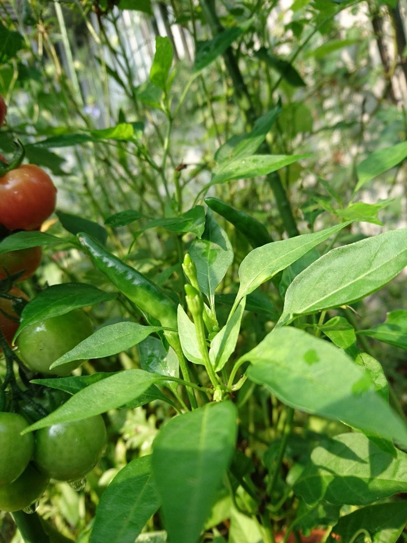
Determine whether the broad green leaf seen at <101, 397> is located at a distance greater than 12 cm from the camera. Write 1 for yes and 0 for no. 1
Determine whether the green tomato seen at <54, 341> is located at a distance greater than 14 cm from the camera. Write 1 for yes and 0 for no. 1
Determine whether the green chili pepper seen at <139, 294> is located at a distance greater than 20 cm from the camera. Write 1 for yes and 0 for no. 1
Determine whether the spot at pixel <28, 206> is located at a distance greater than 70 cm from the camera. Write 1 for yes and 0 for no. 0
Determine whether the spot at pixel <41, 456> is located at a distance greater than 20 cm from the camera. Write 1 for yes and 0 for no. 1
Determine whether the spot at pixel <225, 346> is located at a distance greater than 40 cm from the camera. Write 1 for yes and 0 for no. 0
